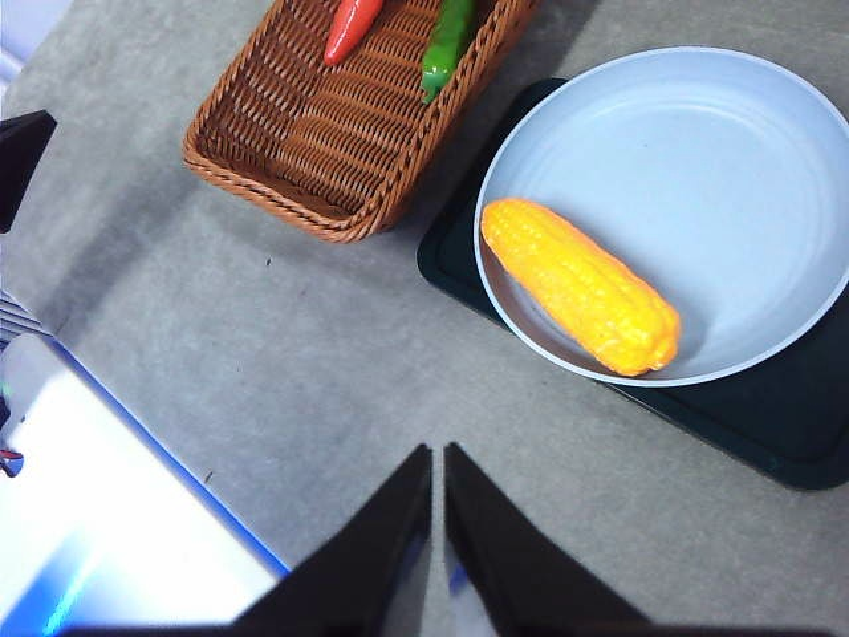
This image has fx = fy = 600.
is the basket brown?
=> Yes, the basket is brown.
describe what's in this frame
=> A wrist-camera view of a grey surface with a toy corn cob on a pale blue plate over a black tray, a brown wicker basket holding a red and a green pepper, and dark gripper fingers at the bottom edge.
Please tell me how long the corn at pixel 580,284 is. Use meters. Roughly is fine.
=> Probably 0.13 m.
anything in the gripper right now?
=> Nothing, it looks empty
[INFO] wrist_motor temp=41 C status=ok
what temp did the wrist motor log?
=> The wrist motor logged 41 C.
